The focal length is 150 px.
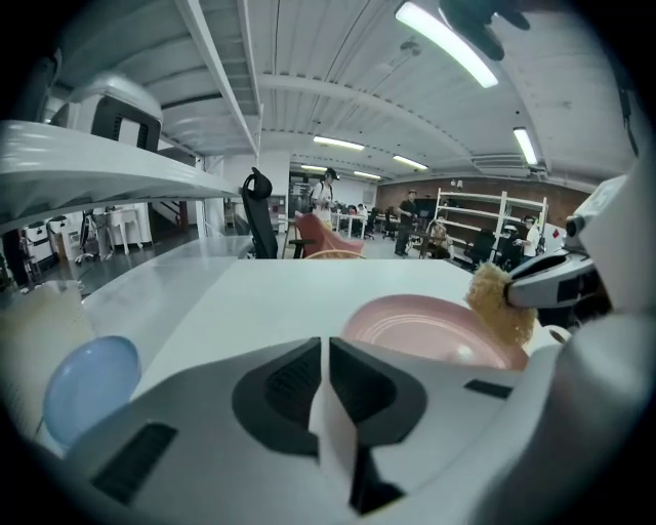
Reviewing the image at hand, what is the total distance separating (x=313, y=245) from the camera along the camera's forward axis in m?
1.560

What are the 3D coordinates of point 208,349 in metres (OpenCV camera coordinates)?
(-0.149, 0.112, 0.151)

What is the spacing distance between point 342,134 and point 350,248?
345.7 cm

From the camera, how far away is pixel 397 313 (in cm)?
20.8

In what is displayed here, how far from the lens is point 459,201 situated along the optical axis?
3.603 meters

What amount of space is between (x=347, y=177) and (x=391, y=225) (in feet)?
7.335

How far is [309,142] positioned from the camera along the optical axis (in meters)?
3.732

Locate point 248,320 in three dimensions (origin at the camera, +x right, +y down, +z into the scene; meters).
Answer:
(-0.119, 0.091, 0.213)

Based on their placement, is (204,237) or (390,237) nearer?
(204,237)

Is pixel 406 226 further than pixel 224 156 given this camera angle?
Yes

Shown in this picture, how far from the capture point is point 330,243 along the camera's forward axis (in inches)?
59.33

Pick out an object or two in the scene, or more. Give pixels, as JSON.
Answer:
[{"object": "plate", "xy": [420, 331]}, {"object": "sponge", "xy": [499, 303]}]

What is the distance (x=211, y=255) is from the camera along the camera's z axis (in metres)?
0.817

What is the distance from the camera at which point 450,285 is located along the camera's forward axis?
368 mm

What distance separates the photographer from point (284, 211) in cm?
491.1

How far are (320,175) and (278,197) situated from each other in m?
1.653

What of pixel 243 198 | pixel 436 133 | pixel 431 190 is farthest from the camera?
pixel 431 190

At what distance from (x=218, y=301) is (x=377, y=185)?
6.376 metres
